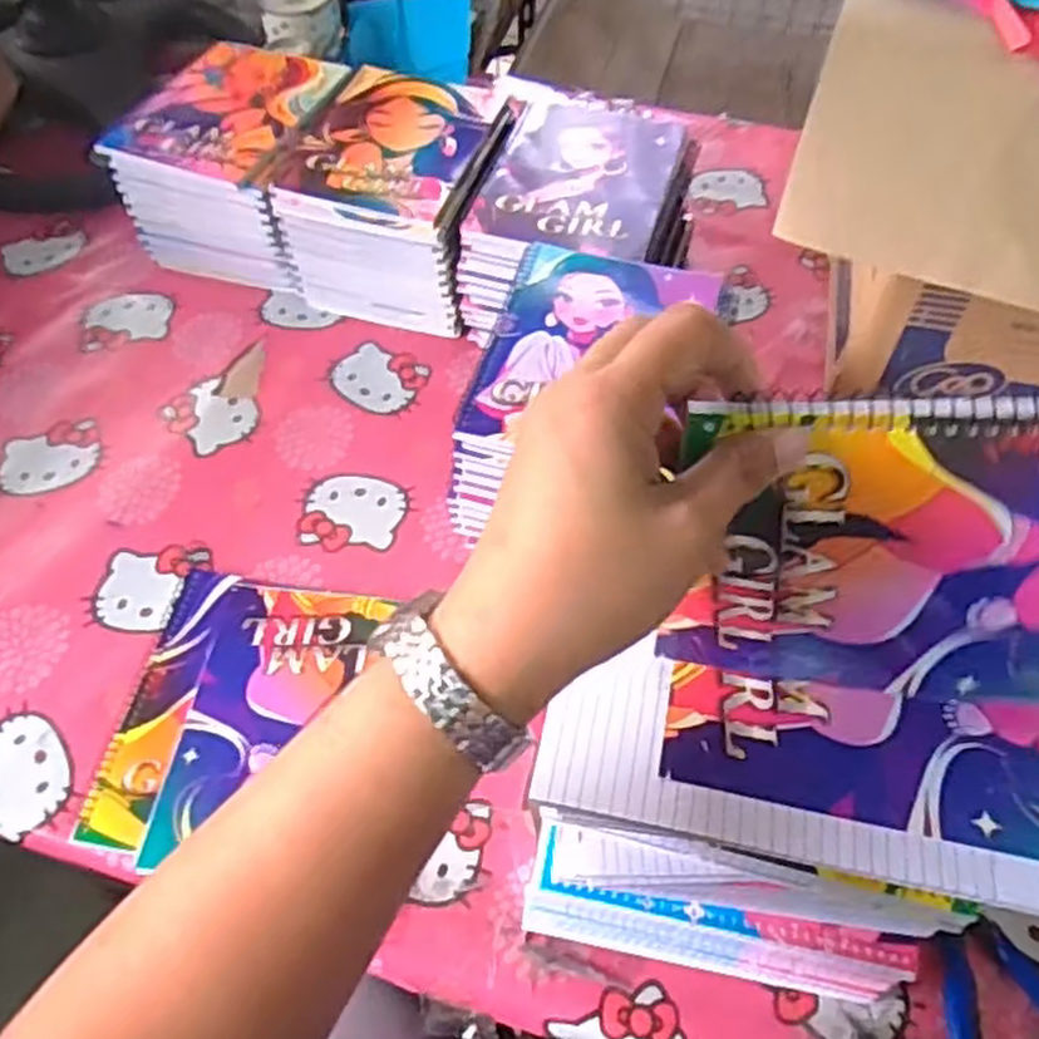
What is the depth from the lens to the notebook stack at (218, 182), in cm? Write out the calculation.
Edge pixels: (238, 44), (183, 273)
True size across the line of sight ≈ 22.9 cm
Apparent size = √((238 - 183)² + (273 - 44)²) = 236 px
Focal length ≈ 920 px
Distance from the camera = focal length · true size / apparent size = 920 · 22.9 / 236 = 89.3 cm
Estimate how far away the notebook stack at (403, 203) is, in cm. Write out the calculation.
Edge pixels: (409, 76), (353, 318)
True size across the line of sight ≈ 23.0 cm
Apparent size = √((409 - 353)² + (318 - 76)²) = 248 px
Distance from the camera = focal length · true size / apparent size = 920 · 23.0 / 248 = 85.3 cm
